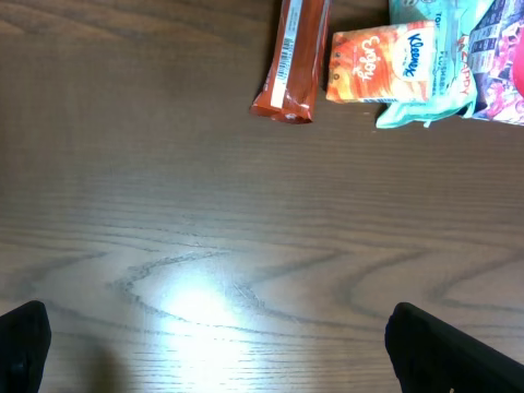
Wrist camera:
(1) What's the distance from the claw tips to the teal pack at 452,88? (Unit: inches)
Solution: About 10.7 in.
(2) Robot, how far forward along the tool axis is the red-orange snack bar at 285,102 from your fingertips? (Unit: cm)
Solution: Something like 21.8 cm.
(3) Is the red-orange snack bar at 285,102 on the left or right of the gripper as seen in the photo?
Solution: The answer is right.
